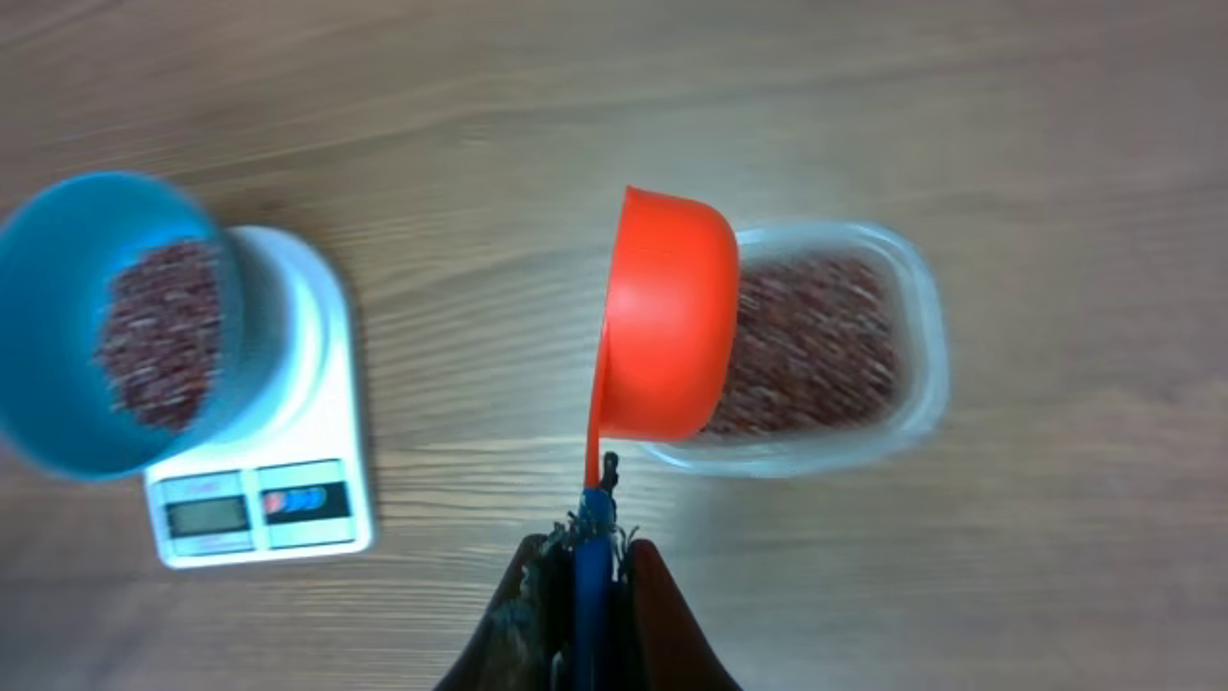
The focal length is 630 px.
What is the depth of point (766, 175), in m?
0.38
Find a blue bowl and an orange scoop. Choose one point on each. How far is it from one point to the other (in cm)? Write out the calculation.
Blue bowl: at (83, 231), depth ≈ 37.0 cm
Orange scoop: at (672, 294), depth ≈ 13.4 cm
Difference in the image plane ≈ 33.4 cm
Depth difference = 37.0 − 13.4 = 23.6 cm
Distance = √(difference in the image plane² + depth difference²) = √(33.4² + 23.6²) = 40.9 cm
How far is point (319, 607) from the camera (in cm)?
41.4
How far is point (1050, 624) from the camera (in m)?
0.34
